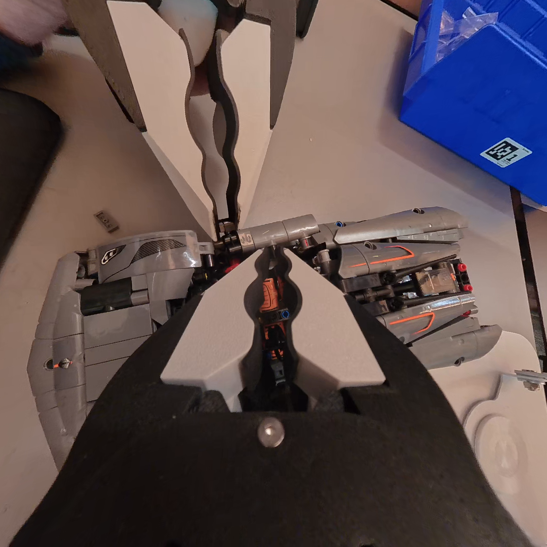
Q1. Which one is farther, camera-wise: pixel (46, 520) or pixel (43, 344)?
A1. pixel (43, 344)

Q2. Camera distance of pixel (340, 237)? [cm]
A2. 15.9

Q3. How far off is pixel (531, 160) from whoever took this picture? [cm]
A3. 28.2

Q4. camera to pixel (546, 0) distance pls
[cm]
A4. 29.0

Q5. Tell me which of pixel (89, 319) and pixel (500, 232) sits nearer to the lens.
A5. pixel (89, 319)

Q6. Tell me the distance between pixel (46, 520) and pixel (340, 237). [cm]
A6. 16.2

